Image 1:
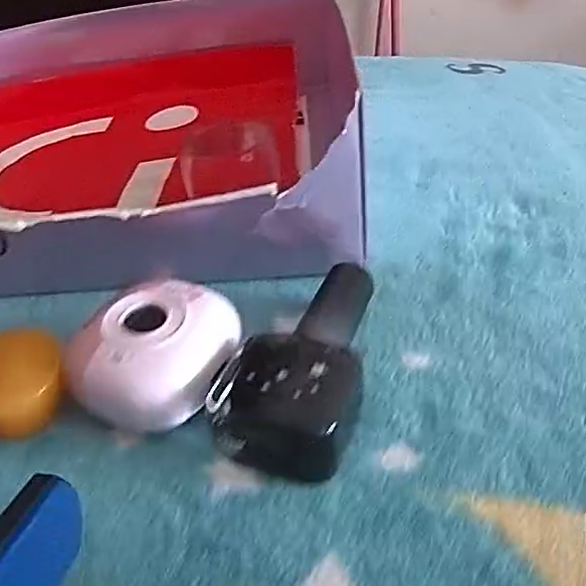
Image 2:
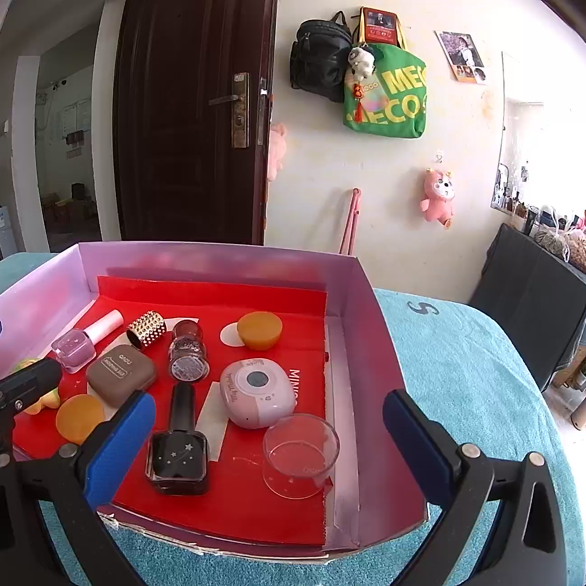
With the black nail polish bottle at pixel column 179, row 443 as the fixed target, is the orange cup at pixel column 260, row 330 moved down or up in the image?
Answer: Down
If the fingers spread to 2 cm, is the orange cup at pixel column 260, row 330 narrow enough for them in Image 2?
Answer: No
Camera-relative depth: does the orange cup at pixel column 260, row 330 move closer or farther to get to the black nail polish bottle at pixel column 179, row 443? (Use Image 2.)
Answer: Closer
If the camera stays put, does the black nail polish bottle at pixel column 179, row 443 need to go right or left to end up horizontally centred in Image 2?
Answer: Right
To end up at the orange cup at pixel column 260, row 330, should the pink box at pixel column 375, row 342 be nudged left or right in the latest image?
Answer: Left
